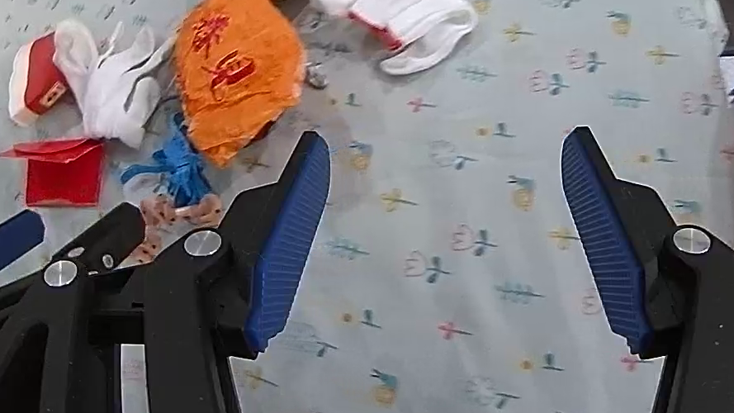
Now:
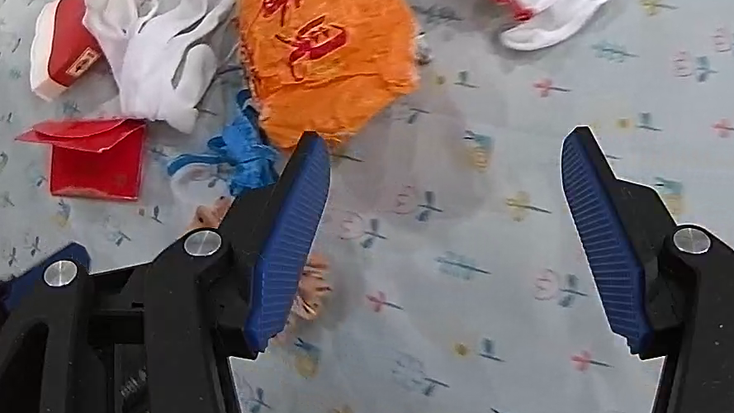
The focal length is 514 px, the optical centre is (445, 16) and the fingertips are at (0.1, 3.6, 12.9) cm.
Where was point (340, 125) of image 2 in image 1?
[241, 131]
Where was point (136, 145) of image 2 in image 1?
[96, 160]
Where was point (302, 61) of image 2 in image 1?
[221, 86]
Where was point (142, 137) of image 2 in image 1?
[101, 153]
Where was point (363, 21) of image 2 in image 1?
[267, 53]
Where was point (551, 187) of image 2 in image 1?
[422, 185]
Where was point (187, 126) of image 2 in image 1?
[136, 143]
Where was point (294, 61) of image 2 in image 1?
[215, 86]
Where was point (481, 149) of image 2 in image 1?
[363, 155]
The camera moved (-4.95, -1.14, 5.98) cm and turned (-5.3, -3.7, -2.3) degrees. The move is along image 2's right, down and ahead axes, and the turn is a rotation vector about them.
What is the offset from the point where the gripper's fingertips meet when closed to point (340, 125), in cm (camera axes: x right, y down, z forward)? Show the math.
In image 1: (241, 131)
Lens distortion: too large to triangulate
Depth ≈ 20.2 cm
Right of the camera ≈ -4.3 cm
Down from the camera ≈ 4.4 cm
Offset = (right, down, depth) − fingertips = (-4.3, 4.4, 20.2) − (0.1, 3.6, 12.9) = (-4.4, 0.8, 7.3) cm
Would closing now pinch that exact spot? no
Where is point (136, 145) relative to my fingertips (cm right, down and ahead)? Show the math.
In image 1: (96, 160)
Lens distortion: too large to triangulate
Depth ≈ 26.1 cm
Right of the camera ≈ -18.6 cm
Down from the camera ≈ 7.8 cm
Offset = (right, down, depth) − fingertips = (-18.6, 7.8, 26.1) − (0.1, 3.6, 12.9) = (-18.7, 4.2, 13.2) cm
Would closing now pinch that exact spot? no
